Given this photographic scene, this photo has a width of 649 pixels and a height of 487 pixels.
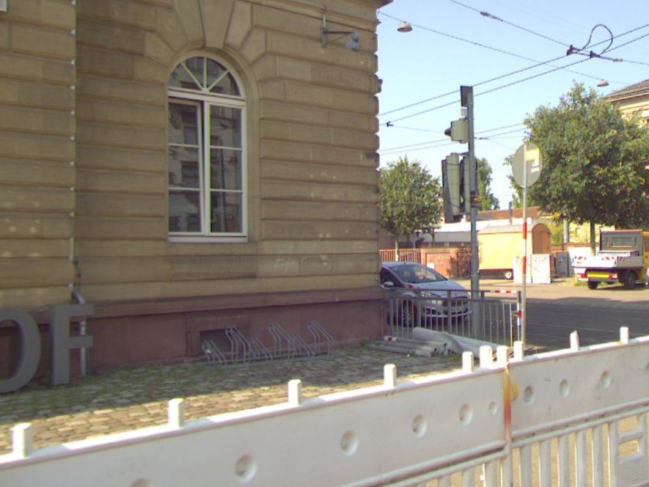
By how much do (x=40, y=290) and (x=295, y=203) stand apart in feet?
13.3

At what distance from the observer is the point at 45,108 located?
9.01 m

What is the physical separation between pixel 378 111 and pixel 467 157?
2.32 metres

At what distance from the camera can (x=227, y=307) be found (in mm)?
10780

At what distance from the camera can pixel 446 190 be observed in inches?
550

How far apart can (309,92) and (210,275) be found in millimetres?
3276

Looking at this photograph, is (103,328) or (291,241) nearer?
(103,328)

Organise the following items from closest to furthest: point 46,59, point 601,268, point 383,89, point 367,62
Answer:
point 46,59
point 367,62
point 383,89
point 601,268

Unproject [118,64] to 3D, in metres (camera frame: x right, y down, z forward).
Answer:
(-2.73, -2.32, 10.00)

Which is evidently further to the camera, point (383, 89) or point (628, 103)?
point (628, 103)

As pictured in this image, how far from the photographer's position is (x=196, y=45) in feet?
35.4

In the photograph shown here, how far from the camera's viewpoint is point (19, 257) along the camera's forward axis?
8809mm

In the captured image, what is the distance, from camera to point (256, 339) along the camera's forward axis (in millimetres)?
10662

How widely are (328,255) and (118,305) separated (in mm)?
3498

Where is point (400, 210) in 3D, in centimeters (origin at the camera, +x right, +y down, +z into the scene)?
(427, -177, 3986)

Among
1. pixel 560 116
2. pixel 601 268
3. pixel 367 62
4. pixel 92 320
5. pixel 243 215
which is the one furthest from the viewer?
pixel 560 116

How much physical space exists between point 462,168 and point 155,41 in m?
6.35

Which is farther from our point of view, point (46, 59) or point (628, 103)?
point (628, 103)

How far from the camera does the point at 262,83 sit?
37.1 ft

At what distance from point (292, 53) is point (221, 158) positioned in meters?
4.69

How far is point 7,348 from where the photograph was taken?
28.4 feet

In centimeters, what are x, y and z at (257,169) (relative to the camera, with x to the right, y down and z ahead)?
(-101, -109, 1131)

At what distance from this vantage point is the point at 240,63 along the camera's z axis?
1121 cm
